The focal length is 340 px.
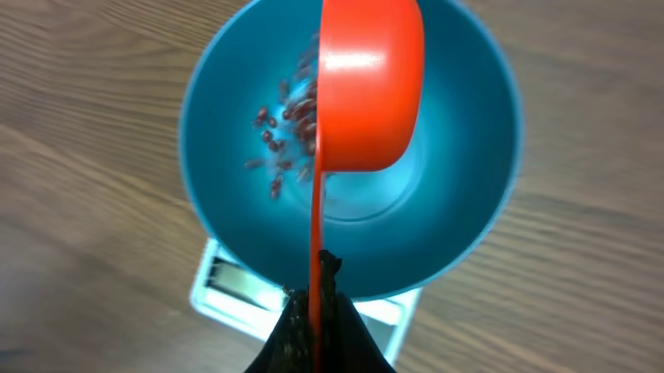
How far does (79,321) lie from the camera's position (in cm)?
27.5

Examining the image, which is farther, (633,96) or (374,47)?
(633,96)

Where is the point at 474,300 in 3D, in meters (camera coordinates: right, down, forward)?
(0.105, 0.084, 0.242)

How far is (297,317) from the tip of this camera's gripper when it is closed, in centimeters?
2.3

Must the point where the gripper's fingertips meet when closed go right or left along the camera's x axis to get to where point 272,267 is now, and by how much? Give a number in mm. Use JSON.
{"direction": "left", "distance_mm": 29}

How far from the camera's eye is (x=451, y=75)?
18.7 cm

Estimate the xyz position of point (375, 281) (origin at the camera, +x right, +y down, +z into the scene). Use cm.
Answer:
(2.3, 4.8, 16.6)

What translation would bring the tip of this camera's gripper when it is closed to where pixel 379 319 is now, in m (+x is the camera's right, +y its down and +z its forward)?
(0.034, 0.057, 0.134)

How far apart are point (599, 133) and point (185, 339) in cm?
35.1

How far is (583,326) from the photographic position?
0.232 metres

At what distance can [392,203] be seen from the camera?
222 millimetres

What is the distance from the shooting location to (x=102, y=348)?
27.0cm

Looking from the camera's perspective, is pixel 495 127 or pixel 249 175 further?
pixel 249 175

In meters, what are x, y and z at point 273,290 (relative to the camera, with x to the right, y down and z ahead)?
(-0.040, 0.076, 0.241)

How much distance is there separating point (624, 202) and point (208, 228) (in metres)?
0.280

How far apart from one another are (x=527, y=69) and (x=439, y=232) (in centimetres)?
16.6

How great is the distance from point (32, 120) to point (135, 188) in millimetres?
124

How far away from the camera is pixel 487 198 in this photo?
160mm

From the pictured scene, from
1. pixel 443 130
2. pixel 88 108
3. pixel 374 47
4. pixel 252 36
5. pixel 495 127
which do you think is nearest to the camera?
pixel 374 47

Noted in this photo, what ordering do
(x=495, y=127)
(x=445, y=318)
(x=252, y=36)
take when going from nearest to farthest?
(x=495, y=127), (x=252, y=36), (x=445, y=318)

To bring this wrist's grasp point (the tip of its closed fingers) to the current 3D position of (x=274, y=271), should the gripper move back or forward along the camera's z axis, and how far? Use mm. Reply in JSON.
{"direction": "forward", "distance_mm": 72}

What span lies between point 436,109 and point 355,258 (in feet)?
0.344

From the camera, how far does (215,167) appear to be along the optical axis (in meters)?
0.190

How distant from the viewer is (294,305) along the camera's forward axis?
0.256ft

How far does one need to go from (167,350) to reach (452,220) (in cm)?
24.0

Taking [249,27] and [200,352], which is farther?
[200,352]

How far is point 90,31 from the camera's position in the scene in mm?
308
